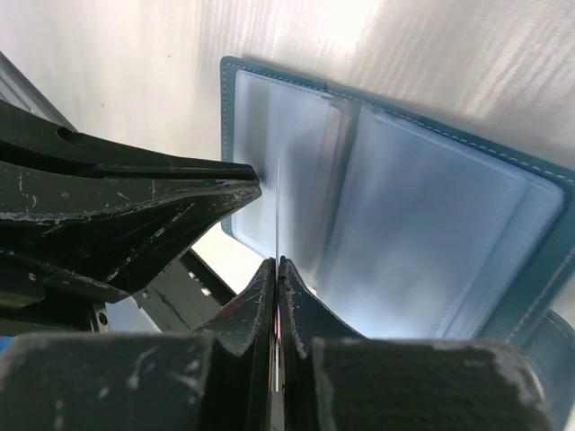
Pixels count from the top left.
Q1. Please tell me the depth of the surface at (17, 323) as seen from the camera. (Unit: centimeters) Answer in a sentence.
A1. I'd say 12.1 centimetres.

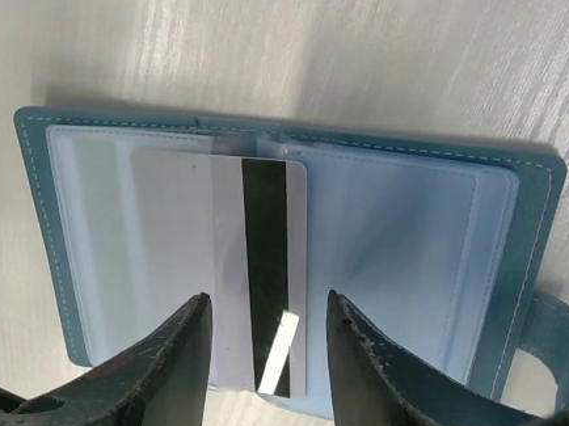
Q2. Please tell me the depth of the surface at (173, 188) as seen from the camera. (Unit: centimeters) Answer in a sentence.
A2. I'd say 15.9 centimetres.

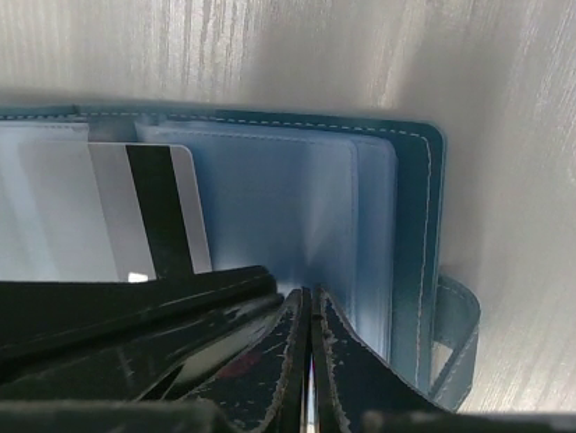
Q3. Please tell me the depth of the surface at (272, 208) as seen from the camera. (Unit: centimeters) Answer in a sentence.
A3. I'd say 14.2 centimetres.

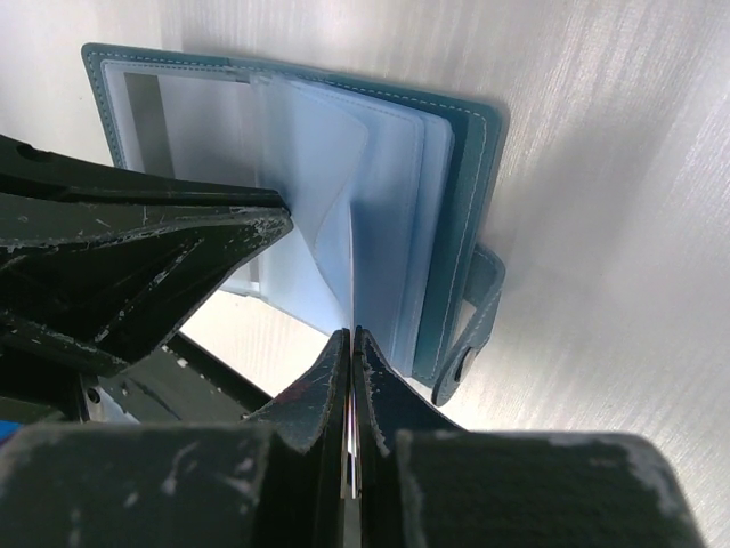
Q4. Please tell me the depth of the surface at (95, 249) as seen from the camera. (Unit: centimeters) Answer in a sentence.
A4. I'd say 13.0 centimetres.

